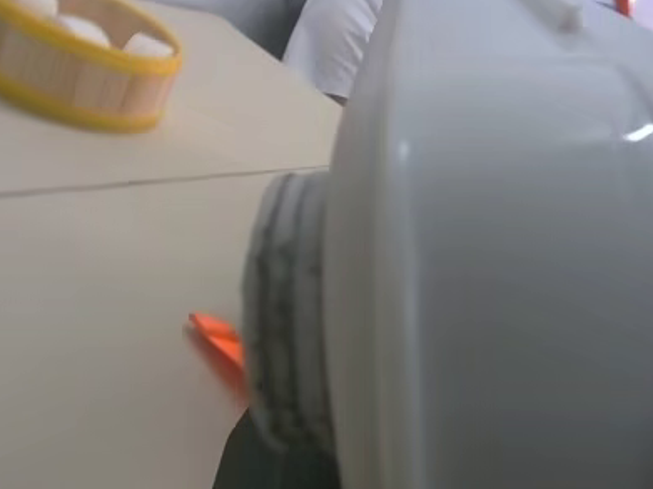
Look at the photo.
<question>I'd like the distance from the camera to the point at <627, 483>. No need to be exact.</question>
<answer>Maybe 0.05 m.</answer>
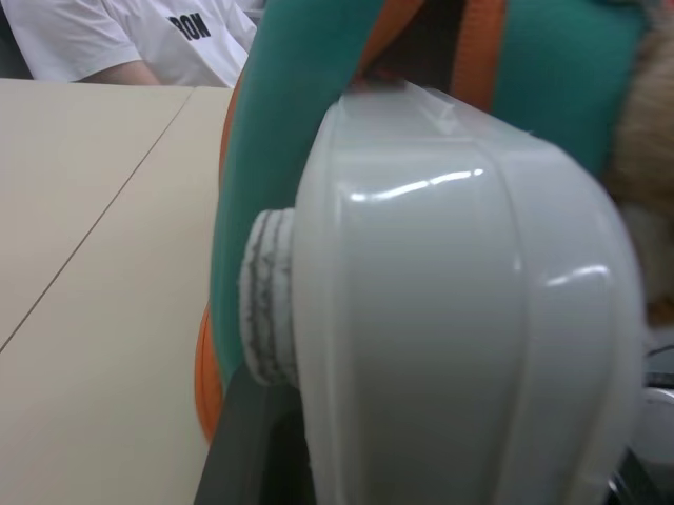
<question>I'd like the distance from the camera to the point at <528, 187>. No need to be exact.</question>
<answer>Maybe 0.06 m.</answer>
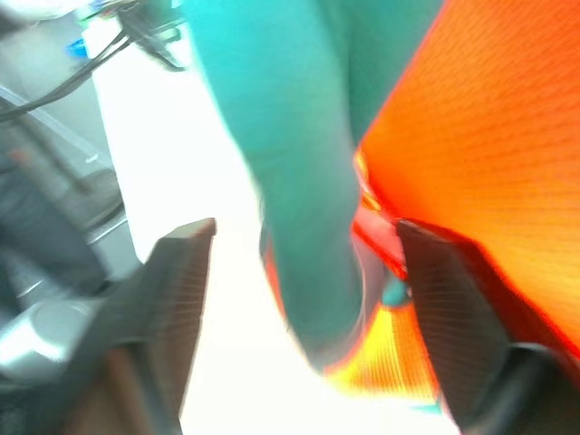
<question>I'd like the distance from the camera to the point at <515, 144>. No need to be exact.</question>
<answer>Maybe 0.11 m.</answer>
